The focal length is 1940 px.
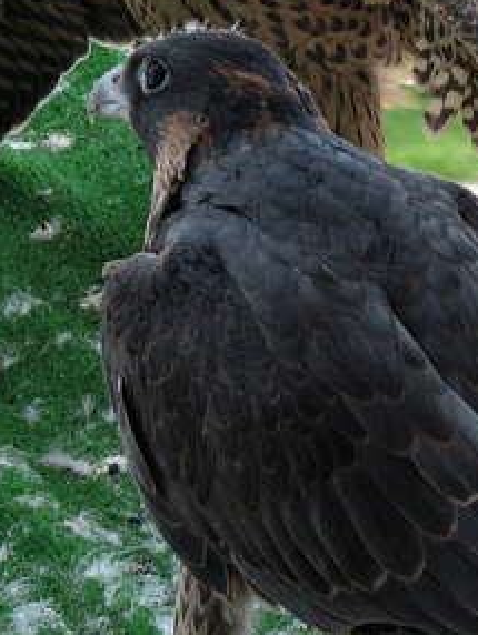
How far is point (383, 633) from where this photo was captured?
7.79 feet

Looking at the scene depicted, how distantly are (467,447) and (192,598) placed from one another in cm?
59

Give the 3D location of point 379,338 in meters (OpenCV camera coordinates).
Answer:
(0.17, 0.03, 2.39)

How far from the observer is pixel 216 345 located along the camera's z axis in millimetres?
2432

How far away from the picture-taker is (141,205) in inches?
170

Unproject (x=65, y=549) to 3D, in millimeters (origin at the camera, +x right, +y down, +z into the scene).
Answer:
(-292, 392, 3272)

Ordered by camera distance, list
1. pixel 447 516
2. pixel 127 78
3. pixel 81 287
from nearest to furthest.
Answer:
pixel 447 516, pixel 127 78, pixel 81 287

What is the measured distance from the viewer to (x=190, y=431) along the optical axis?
2472mm

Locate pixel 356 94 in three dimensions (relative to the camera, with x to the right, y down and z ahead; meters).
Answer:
(0.23, -0.43, 3.77)

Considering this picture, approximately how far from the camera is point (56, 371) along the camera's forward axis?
378 cm

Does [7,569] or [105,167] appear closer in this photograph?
[7,569]

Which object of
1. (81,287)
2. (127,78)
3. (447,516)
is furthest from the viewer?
(81,287)

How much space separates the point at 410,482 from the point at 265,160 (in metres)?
0.57

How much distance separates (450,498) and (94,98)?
1.04 m

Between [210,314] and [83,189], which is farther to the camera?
[83,189]

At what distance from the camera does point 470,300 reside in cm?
249

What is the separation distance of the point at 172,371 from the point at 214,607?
41 centimetres

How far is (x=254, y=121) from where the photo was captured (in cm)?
274

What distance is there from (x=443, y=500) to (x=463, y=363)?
219 millimetres

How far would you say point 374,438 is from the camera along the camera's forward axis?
2.34 meters

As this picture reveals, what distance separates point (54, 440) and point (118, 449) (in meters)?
0.13

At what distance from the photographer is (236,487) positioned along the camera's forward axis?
245 centimetres

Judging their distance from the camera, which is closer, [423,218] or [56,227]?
[423,218]
